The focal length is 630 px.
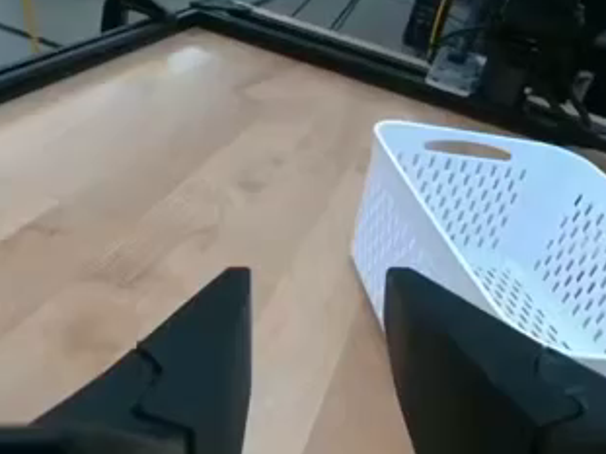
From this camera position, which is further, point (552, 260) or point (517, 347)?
point (552, 260)

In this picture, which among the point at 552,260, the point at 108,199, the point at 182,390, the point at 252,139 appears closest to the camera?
the point at 182,390

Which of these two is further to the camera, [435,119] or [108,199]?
[435,119]

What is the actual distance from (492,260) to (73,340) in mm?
277

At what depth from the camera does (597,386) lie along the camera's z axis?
6.8 cm

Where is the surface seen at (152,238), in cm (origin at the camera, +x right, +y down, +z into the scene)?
(-8.7, 0.7, 36.3)

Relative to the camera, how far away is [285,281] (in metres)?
0.360

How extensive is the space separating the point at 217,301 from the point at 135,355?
19mm

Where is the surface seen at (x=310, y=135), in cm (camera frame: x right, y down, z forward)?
(0.6, -7.9, 53.8)

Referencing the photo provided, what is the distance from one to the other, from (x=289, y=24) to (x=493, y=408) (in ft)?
2.414

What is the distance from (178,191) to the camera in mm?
410

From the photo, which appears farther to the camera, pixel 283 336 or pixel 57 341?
pixel 283 336

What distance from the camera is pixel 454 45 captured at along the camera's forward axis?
0.732 m

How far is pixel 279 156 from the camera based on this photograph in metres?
0.490

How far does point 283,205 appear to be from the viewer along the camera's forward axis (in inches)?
16.86

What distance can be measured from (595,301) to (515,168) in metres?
0.090

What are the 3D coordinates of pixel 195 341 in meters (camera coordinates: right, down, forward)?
(-0.013, 0.014, 0.077)

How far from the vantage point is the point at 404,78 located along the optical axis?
696mm

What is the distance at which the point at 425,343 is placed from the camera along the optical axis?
88 mm

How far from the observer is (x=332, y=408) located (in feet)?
0.952

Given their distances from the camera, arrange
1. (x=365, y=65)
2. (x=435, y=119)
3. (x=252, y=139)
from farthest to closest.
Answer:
(x=365, y=65)
(x=435, y=119)
(x=252, y=139)

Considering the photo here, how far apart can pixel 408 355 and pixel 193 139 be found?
405mm

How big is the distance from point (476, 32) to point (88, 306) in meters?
0.556
